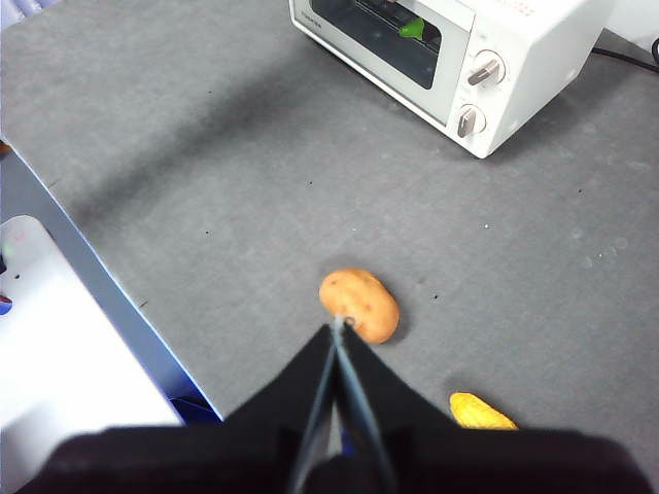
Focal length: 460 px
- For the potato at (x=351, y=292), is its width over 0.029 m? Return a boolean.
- True
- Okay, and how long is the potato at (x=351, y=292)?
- 0.089 m
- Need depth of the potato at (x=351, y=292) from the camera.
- 0.472 m
